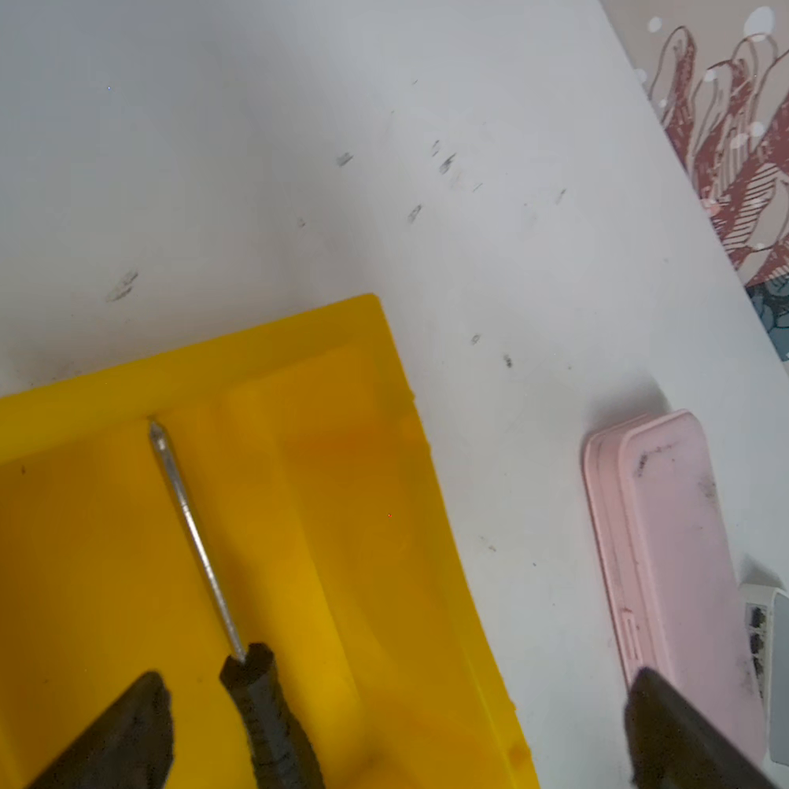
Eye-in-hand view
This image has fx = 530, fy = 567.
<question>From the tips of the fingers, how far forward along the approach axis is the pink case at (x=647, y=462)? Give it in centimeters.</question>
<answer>17.3</answer>
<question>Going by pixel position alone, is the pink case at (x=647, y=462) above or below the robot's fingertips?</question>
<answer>Above.</answer>
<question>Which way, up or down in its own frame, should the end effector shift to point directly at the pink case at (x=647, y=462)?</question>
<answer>down</answer>
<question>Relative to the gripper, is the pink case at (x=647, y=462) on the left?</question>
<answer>Nope.</answer>
